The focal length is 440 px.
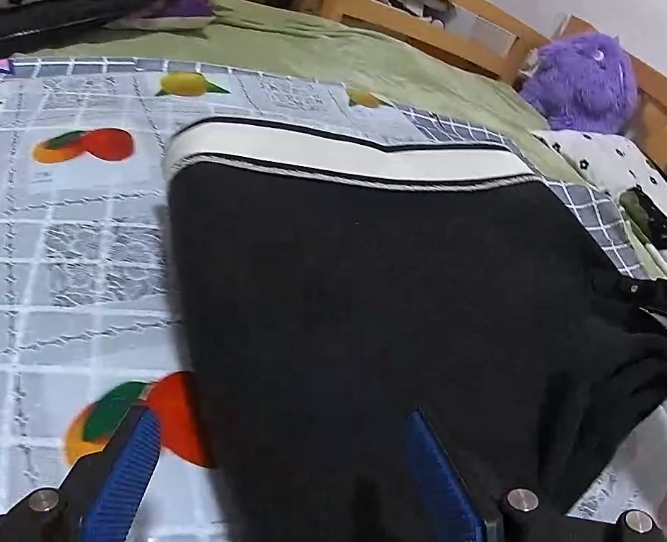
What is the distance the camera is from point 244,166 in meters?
0.235

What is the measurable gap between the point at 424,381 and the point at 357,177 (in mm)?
134

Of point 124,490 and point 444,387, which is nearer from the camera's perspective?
point 124,490

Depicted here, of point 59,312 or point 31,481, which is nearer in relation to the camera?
point 31,481

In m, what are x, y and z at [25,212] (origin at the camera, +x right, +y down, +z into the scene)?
(-0.198, -0.042, 0.229)

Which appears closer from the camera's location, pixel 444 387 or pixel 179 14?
pixel 444 387

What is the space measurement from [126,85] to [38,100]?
3.78 inches

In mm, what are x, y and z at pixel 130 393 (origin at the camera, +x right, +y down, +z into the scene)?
(-93, 56, 179)

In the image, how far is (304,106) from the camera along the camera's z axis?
19.12 inches

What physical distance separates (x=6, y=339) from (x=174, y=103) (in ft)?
0.982

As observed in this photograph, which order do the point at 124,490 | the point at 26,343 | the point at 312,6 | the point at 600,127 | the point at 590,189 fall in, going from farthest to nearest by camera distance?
1. the point at 312,6
2. the point at 600,127
3. the point at 590,189
4. the point at 26,343
5. the point at 124,490

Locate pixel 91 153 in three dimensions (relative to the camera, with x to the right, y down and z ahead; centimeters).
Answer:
(-18.4, -9.5, 29.2)

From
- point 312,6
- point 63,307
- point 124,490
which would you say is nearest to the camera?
point 124,490

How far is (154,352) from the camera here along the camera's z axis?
200 mm

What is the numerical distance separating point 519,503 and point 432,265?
0.582 ft

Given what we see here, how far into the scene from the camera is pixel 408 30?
3.575 ft

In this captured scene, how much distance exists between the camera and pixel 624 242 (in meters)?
0.556

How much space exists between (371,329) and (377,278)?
0.105 feet

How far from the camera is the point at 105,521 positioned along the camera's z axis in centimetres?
6.6

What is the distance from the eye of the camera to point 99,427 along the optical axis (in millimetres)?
161

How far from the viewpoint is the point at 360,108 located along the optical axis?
1.762ft

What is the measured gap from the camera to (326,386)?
17.2 cm

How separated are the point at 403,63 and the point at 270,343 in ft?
3.046
